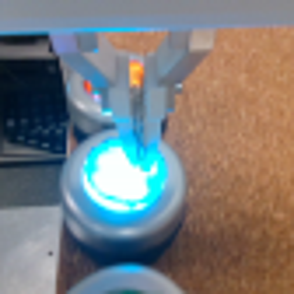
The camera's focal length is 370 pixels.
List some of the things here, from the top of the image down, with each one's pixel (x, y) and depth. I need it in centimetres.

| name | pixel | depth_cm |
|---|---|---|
| black keyboard | [33, 96] | 203.7 |
| round silver push light | [85, 110] | 22.9 |
| round silver push light | [117, 204] | 18.1 |

